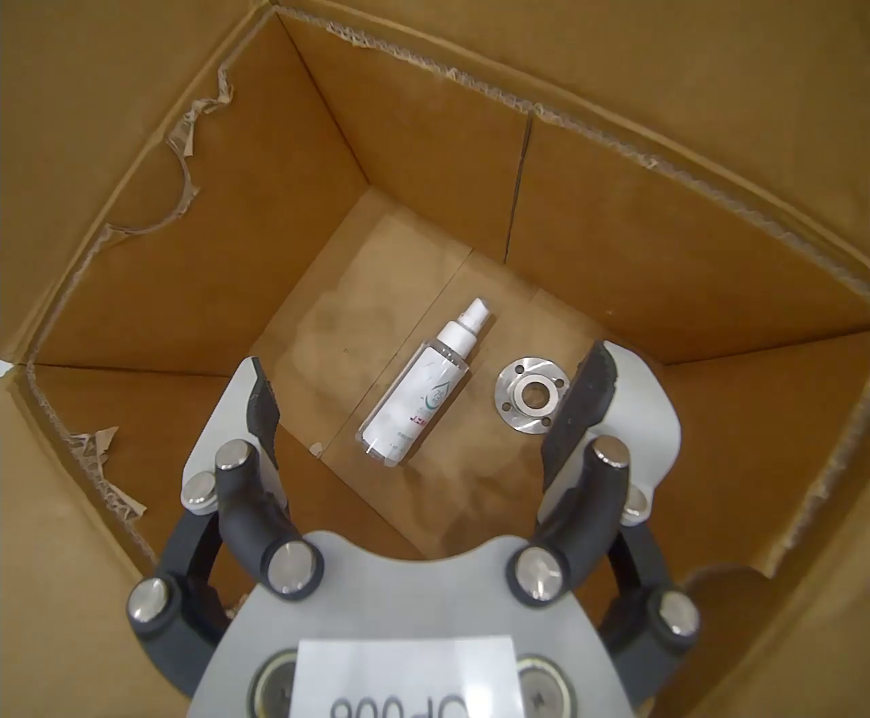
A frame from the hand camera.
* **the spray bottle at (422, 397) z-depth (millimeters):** 230
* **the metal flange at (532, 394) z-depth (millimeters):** 237
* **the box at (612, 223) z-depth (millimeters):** 145
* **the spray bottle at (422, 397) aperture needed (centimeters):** 4
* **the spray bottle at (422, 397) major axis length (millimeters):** 136
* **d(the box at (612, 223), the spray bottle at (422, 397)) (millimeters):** 153
